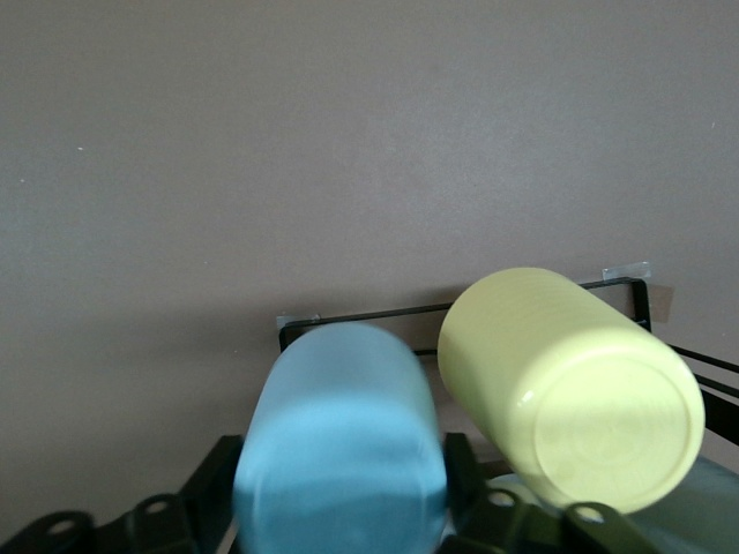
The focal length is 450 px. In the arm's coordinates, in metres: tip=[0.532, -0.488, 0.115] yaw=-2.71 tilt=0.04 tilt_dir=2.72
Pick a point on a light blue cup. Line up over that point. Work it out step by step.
Light blue cup: pixel (340, 444)
Going straight down, the gripper lands at: (345, 451)
Error right in the image: about 0.001 m
Error up in the image: about 0.024 m
Image right, in the arm's axes = (cos(yaw), sin(yaw)) = (cos(-2.71), sin(-2.71)) = (-0.908, -0.418)
Image up, in the arm's axes = (-sin(yaw), cos(yaw)) = (0.418, -0.908)
Move = error right * image right + error up * image up = 0.001 * (-0.908, -0.418) + 0.024 * (0.418, -0.908) = (0.009, -0.022) m
New position = tip + move = (0.532, -0.488) + (0.009, -0.022) = (0.541, -0.510) m
Length of the move = sqrt(0.009^2 + (-0.022)^2) = 0.024 m
Lined up already (within 0.02 m)? 0.024 >= 0.02, so no
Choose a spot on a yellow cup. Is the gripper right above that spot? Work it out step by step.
Yellow cup: pixel (572, 386)
Going straight down, the gripper lands at: (345, 451)
Error right in the image: about 0.068 m
Error up in the image: about 0.034 m
Image right, in the arm's axes = (cos(yaw), sin(yaw)) = (cos(-2.71), sin(-2.71)) = (-0.908, -0.418)
Image up, in the arm's axes = (-sin(yaw), cos(yaw)) = (0.418, -0.908)
Move = error right * image right + error up * image up = 0.068 * (-0.908, -0.418) + 0.034 * (0.418, -0.908) = (-0.048, -0.059) m
New position = tip + move = (0.532, -0.488) + (-0.048, -0.059) = (0.484, -0.547) m
Length of the move = sqrt((-0.048)^2 + (-0.059)^2) = 0.076 m
Lined up (within 0.02 m)? 0.076 >= 0.02, so no
